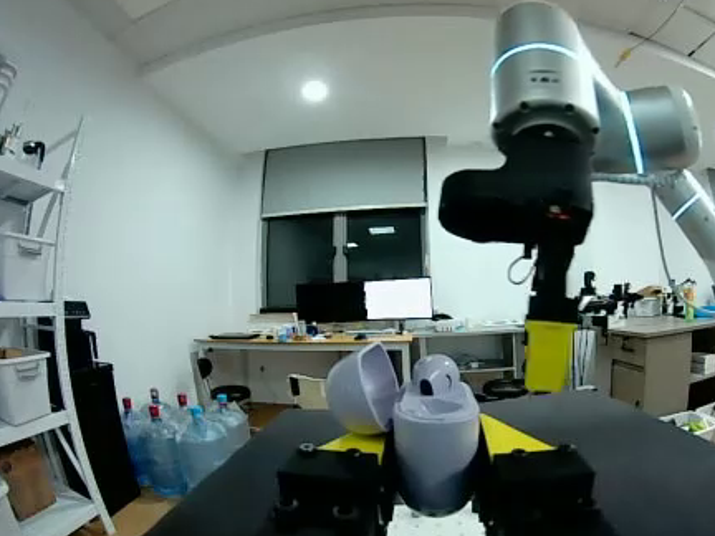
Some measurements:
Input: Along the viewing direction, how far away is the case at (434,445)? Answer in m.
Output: I'd say 0.087 m.
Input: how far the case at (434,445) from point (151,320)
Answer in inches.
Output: ~96.1 in
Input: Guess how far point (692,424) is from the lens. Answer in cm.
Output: Its depth is about 94.2 cm.
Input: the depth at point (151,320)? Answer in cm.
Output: Maybe 204.3 cm.
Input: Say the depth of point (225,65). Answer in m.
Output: 1.867 m, roughly.
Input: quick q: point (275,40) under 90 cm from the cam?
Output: no
